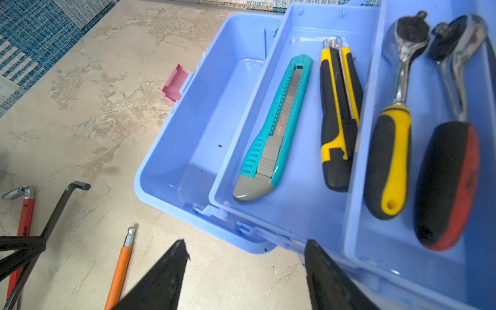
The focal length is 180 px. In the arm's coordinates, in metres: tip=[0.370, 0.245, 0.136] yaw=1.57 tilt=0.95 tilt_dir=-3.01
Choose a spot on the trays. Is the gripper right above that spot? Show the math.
Trays: pixel (309, 214)
Spot straight below the gripper: (254, 251)
Gap right in the picture: about 0.044 m
Gap up in the picture: about 0.022 m
Picture right, in the arm's axes = (cos(yaw), sin(yaw)) = (cos(1.57), sin(1.57)) = (0.001, 1.000)
Picture up, in the arm's axes = (-sin(yaw), cos(yaw)) = (-1.000, 0.001)
Move = gap right * picture right + gap up * picture up = 0.044 * (0.001, 1.000) + 0.022 * (-1.000, 0.001) = (-0.022, 0.044) m
New position = tip + move = (0.370, 0.245) + (-0.022, 0.044) = (0.348, 0.289) m
Distance to move = sqrt((-0.022)^2 + 0.044^2) = 0.049 m
Lined up (within 0.02 m)? 0.049 >= 0.02, so no
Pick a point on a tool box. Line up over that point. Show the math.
Tool box: pixel (166, 150)
Spot straight below the gripper: (254, 251)
Gap right in the picture: about -0.100 m
Gap up in the picture: about 0.096 m
Picture right, in the arm's axes = (cos(yaw), sin(yaw)) = (cos(1.57), sin(1.57)) = (0.001, 1.000)
Picture up, in the arm's axes = (-sin(yaw), cos(yaw)) = (-1.000, 0.001)
Move = gap right * picture right + gap up * picture up = -0.100 * (0.001, 1.000) + 0.096 * (-1.000, 0.001) = (-0.096, -0.100) m
New position = tip + move = (0.370, 0.245) + (-0.096, -0.100) = (0.274, 0.145) m
Distance to move = sqrt((-0.096)^2 + (-0.100)^2) = 0.139 m
Already lined up (within 0.02 m)? 0.139 >= 0.02, so no
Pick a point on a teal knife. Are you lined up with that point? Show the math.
Teal knife: pixel (279, 128)
Spot straight below the gripper: (254, 251)
Gap right in the picture: about 0.028 m
Gap up in the picture: about 0.091 m
Picture right, in the arm's axes = (cos(yaw), sin(yaw)) = (cos(1.57), sin(1.57)) = (0.001, 1.000)
Picture up, in the arm's axes = (-sin(yaw), cos(yaw)) = (-1.000, 0.001)
Move = gap right * picture right + gap up * picture up = 0.028 * (0.001, 1.000) + 0.091 * (-1.000, 0.001) = (-0.091, 0.028) m
New position = tip + move = (0.370, 0.245) + (-0.091, 0.028) = (0.279, 0.273) m
Distance to move = sqrt((-0.091)^2 + 0.028^2) = 0.095 m
Lined up (within 0.02 m)? 0.095 >= 0.02, so no
